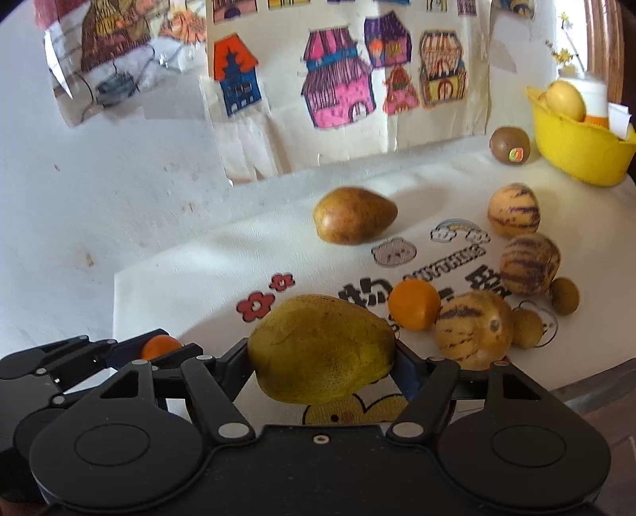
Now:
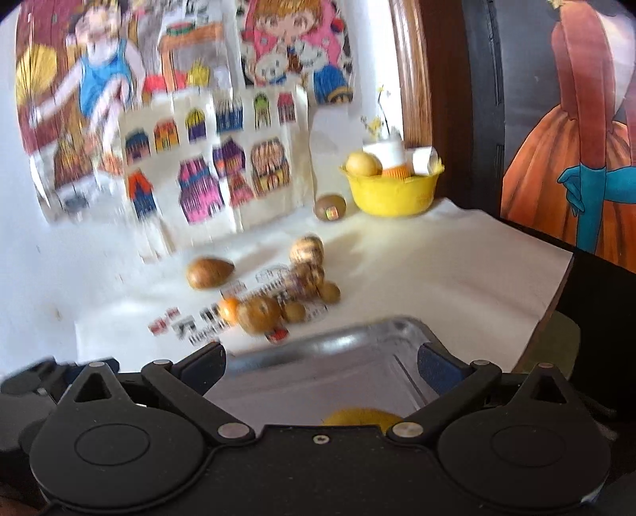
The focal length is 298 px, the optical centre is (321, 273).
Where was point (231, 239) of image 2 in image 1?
[375, 161]
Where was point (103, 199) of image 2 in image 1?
[166, 80]
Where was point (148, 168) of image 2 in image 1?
[252, 33]
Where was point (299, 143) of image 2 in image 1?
[478, 48]
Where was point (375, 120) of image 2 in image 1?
[562, 50]
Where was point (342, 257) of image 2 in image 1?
[550, 228]
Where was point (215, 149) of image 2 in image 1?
[369, 20]
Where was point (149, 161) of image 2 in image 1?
[255, 21]
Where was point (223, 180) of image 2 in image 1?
[379, 70]
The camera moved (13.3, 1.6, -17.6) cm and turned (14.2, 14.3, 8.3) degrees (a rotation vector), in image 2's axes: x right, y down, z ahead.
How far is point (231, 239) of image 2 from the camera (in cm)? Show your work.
Match in image 1: (375, 161)
Lens distortion: too large to triangulate
Depth by eye ≈ 54.0 cm
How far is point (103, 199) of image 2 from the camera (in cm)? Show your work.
Match in image 1: (166, 80)
Lens distortion: too large to triangulate
Depth by eye ≈ 37.2 cm
